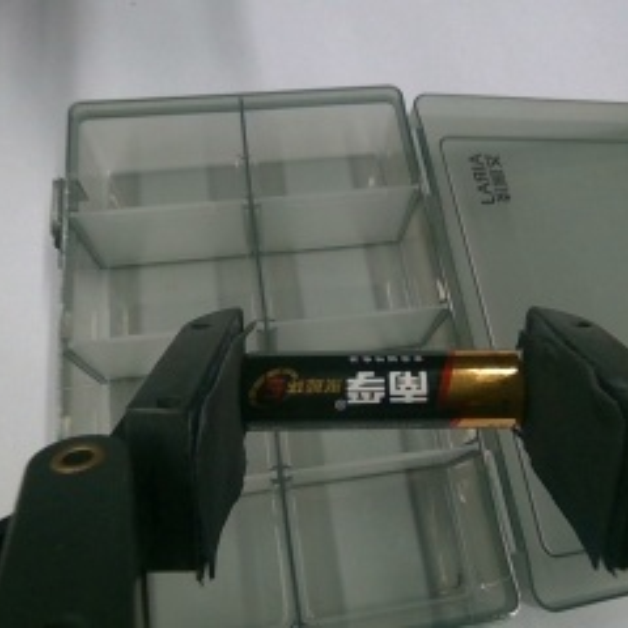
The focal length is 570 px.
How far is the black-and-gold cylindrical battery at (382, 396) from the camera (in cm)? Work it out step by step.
True size: about 1.1 cm
Edges: (382, 354), (382, 427)
Size in the image = 427 - 354 = 73 px
Distance from the camera = focal length * true size / size in the image = 570 * 1.1 / 73 = 8.6 cm
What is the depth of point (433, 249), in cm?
21.0
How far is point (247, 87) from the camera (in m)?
0.275
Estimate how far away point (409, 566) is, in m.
0.204
